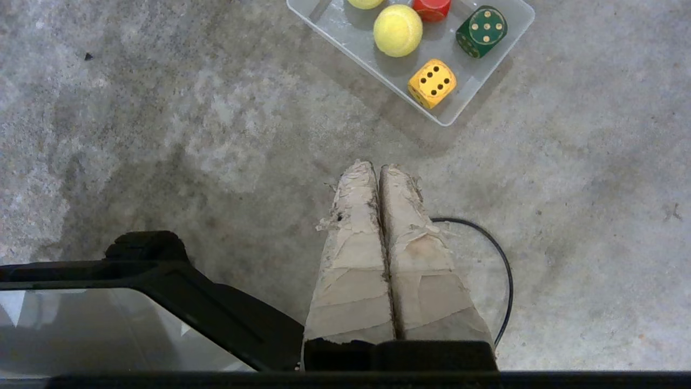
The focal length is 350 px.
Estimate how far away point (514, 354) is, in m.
0.56
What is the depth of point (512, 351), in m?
0.56
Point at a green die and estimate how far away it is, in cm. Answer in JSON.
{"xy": [482, 31], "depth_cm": 44.7}
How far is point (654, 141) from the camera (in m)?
0.51
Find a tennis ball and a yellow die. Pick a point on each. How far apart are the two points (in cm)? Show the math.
Tennis ball: pixel (397, 30), depth ≈ 44.8 cm
Yellow die: pixel (432, 83), depth ≈ 45.9 cm
Gap across the image ≈ 8.0 cm
Depth gap = 45.9 − 44.8 = 1.1 cm
Distance = √(gap across the image² + depth gap²) = √(8.0² + 1.1²) = 8.1 cm
